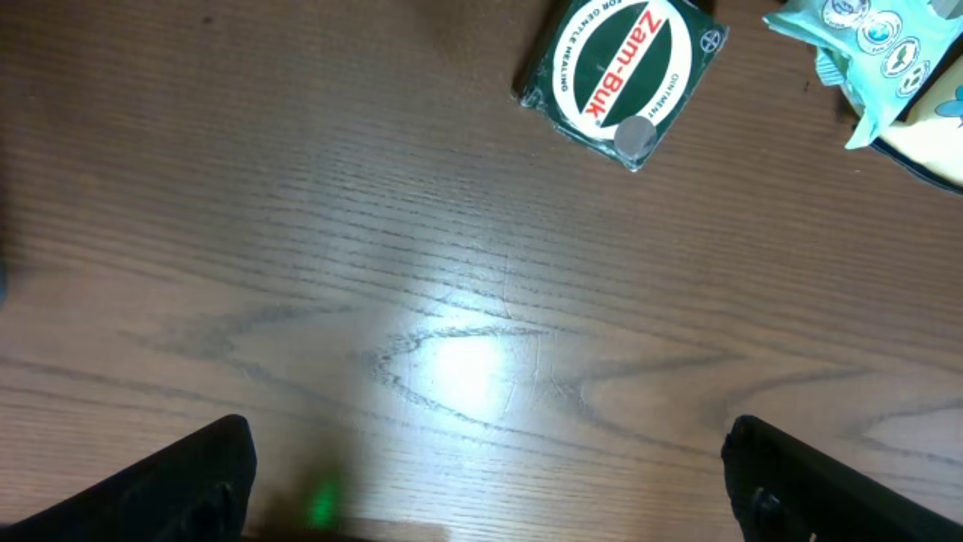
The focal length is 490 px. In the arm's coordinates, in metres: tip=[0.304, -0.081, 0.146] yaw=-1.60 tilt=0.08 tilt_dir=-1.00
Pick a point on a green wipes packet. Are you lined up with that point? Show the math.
Green wipes packet: at (629, 50)
Going straight down, the gripper lands at: (463, 212)
Offset right in the picture ≈ 0.060 m
Offset up in the picture ≈ 0.073 m
Picture right, in the arm's axes = (cos(yaw), sin(yaw)) = (cos(-1.60), sin(-1.60)) = (-0.029, -1.000)
Picture up, in the arm's axes = (-sin(yaw), cos(yaw)) = (1.000, -0.029)
Move = offset right * picture right + offset up * picture up = 0.060 * (-0.029, -1.000) + 0.073 * (1.000, -0.029) = (0.071, -0.062) m
New position = tip + move = (0.304, -0.081) + (0.071, -0.062) = (0.375, -0.143) m
Distance to move = sqrt(0.071^2 + (-0.062)^2) = 0.094 m
Lined up (within 0.02 m)? 0.094 >= 0.02, so no
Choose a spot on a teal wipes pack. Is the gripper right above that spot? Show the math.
Teal wipes pack: at (884, 39)
Going straight down, the gripper lands at: (463, 212)
Offset right in the picture ≈ 0.149 m
Offset up in the picture ≈ 0.077 m
Picture right, in the arm's axes = (cos(yaw), sin(yaw)) = (cos(-1.60), sin(-1.60)) = (-0.029, -1.000)
Picture up, in the arm's axes = (-sin(yaw), cos(yaw)) = (1.000, -0.029)
Move = offset right * picture right + offset up * picture up = 0.149 * (-0.029, -1.000) + 0.077 * (1.000, -0.029) = (0.073, -0.151) m
New position = tip + move = (0.304, -0.081) + (0.073, -0.151) = (0.377, -0.232) m
Distance to move = sqrt(0.073^2 + (-0.151)^2) = 0.168 m
Lined up (within 0.02 m)? 0.168 >= 0.02, so no
